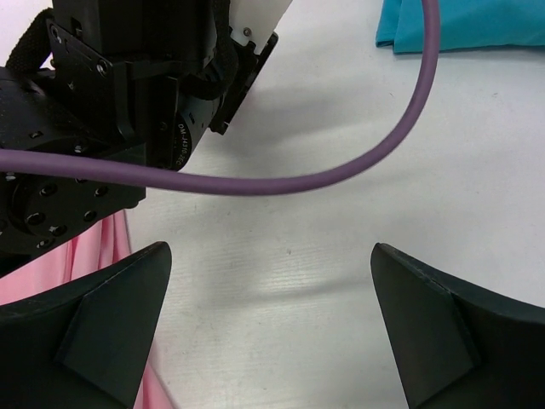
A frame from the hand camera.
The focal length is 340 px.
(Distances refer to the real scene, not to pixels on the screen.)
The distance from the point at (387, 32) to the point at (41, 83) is 33.6 centimetres.
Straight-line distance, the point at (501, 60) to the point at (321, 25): 19.5 centimetres.
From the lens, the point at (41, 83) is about 15.9 centimetres away.
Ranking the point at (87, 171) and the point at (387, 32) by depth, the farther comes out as the point at (387, 32).
